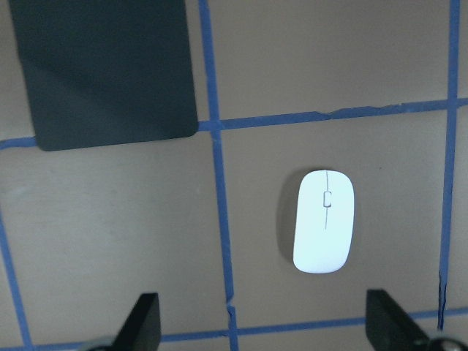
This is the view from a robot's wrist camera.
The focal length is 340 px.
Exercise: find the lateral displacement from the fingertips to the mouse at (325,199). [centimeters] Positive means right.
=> 8.0
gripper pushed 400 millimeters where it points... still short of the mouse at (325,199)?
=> No
